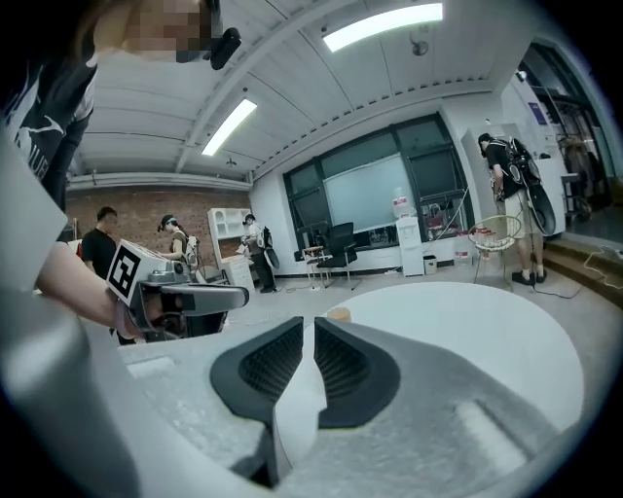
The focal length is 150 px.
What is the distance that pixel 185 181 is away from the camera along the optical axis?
7.194 ft

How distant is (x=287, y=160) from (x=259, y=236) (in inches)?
68.23

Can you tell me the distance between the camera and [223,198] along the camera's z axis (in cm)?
309.9

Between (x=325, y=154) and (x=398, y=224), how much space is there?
6.919 ft

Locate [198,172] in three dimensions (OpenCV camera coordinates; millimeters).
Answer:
(-2479, -1605, 2619)

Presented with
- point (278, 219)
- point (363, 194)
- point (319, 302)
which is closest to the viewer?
point (319, 302)

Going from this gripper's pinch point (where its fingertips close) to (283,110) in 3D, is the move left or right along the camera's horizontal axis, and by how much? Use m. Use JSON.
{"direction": "left", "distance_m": 0.380}

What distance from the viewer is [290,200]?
11.069ft

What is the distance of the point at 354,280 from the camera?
227.8 cm

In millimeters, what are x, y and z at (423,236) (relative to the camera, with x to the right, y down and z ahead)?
(1898, -128, 2076)

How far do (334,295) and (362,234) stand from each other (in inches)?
53.29

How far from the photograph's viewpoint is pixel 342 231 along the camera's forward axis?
7.616 ft

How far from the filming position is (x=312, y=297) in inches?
80.33

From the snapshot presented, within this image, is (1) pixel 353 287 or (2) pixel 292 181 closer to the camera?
(1) pixel 353 287

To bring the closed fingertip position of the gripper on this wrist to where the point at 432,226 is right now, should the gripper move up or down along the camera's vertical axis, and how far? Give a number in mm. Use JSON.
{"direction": "up", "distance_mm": 358}

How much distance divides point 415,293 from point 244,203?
3998 millimetres

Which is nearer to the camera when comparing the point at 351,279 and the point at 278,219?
the point at 351,279

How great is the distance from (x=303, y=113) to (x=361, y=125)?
1.028 metres

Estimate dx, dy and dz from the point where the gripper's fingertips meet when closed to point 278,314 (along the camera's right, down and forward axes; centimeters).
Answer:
(-37.6, 82.9, 161.5)

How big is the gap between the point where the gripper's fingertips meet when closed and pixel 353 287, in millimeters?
2108

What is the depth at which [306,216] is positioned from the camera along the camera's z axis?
130.23 inches

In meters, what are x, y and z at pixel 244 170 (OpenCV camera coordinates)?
(-1.604, -1.838, 3.258)

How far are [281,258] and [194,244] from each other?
78.59 inches

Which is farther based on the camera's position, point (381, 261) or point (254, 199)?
point (254, 199)

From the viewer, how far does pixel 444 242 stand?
5.712ft

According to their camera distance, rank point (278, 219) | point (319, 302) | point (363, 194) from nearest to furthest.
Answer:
point (319, 302), point (363, 194), point (278, 219)

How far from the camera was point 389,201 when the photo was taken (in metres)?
2.380
